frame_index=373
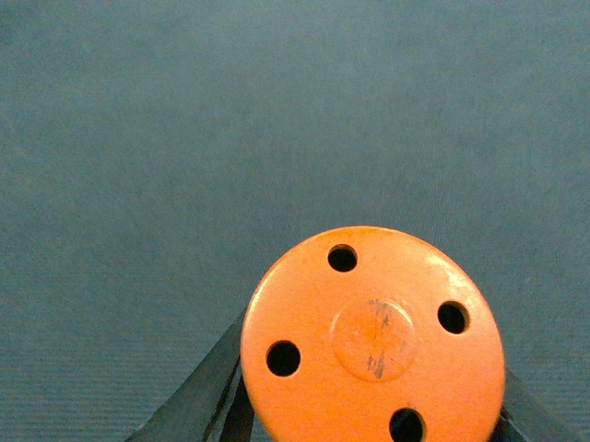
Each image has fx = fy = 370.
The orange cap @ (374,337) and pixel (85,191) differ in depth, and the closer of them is the orange cap @ (374,337).
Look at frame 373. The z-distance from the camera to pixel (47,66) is 41cm.
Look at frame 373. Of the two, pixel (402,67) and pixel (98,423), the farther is pixel (402,67).
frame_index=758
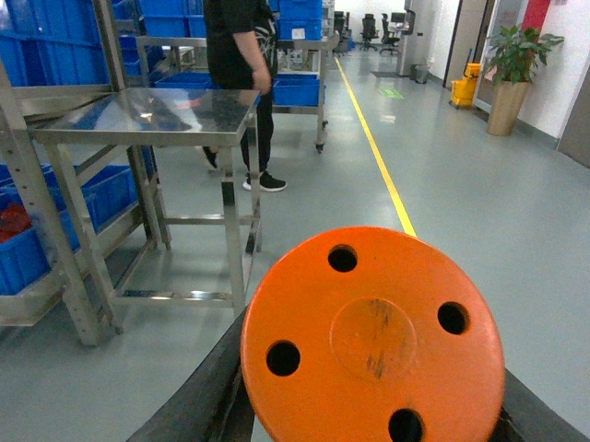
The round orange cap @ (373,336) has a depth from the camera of 6cm.
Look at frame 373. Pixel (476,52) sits 42cm from the camera.
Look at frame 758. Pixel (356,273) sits 7cm from the camera.
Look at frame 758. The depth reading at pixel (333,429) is 6cm.
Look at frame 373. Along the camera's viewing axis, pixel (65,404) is 18cm out.
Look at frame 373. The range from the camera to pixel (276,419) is 6cm.
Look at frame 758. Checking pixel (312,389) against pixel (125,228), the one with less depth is pixel (312,389).
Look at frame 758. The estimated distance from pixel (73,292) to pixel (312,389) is 135cm.
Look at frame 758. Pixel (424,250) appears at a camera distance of 7cm.
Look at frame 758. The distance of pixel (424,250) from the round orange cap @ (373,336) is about 2cm.
